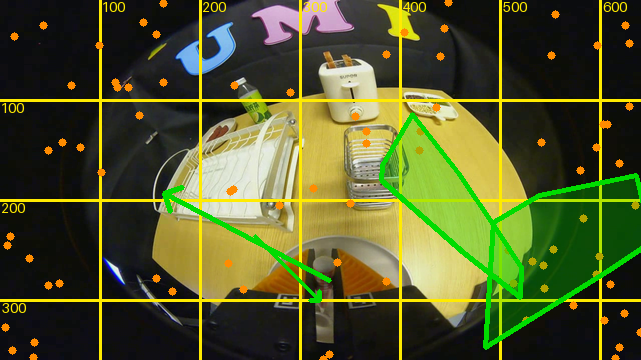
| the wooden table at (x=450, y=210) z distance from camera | 21.4 cm |
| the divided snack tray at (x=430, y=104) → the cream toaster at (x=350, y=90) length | 26.8 cm |
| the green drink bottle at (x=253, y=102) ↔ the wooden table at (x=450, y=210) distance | 54.3 cm |
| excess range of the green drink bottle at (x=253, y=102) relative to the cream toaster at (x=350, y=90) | 8.3 cm |
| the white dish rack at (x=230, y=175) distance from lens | 37.0 cm |
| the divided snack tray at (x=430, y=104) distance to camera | 34.9 cm |
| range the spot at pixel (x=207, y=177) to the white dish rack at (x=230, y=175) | 12.0 cm |
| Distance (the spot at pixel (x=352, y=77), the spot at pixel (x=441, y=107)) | 29.9 cm |
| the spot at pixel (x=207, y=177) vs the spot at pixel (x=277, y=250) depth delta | 15.6 cm |
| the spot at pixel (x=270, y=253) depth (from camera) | 24.5 cm |
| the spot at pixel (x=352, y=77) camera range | 25.9 cm |
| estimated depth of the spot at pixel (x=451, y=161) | 26.2 cm |
